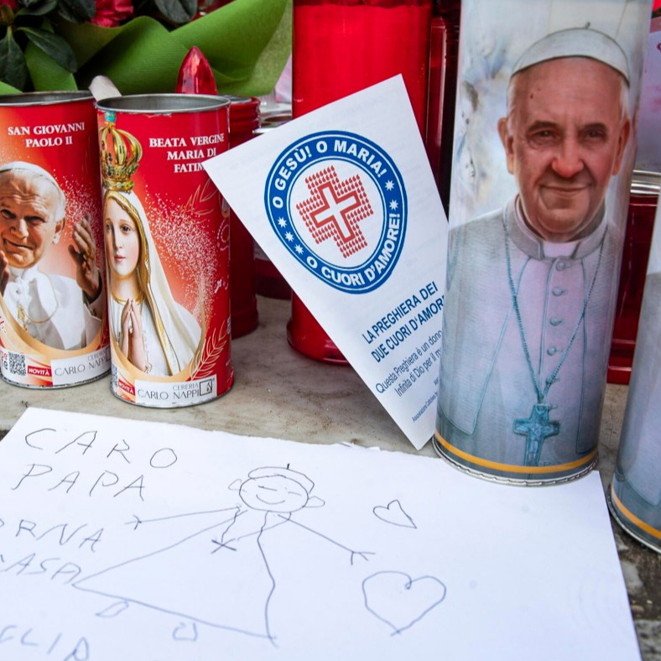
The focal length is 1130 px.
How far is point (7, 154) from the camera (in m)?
0.565
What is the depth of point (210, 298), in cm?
57.5
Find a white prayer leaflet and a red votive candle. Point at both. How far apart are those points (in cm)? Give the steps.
White prayer leaflet: pixel (354, 237), depth: about 57.2 cm
Red votive candle: pixel (358, 28), depth: about 59.5 cm
Difference in the image plane: about 11.3 cm
Depth difference = 59.5 - 57.2 = 2.3 cm
Total distance = sqrt(difference in the image plane^2 + depth difference^2) = sqrt(11.3^2 + 2.3^2) = 11.5 cm
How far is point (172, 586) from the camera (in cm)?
45.6
